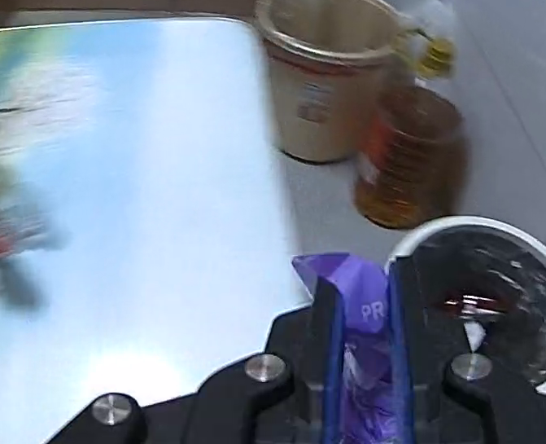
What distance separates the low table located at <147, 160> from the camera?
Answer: Approx. 0.340m
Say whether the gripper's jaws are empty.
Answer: No, they hold something purple.
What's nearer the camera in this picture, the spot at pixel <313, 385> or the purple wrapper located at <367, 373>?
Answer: The spot at pixel <313, 385>
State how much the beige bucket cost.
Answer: Can't tell from the photo.
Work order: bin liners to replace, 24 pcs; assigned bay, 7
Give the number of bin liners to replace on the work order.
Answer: 24 pcs
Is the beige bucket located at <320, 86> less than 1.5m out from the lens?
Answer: Yep
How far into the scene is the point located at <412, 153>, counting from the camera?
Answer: Approx. 0.759m
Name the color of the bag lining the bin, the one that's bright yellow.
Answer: The bag is black, not yellow.
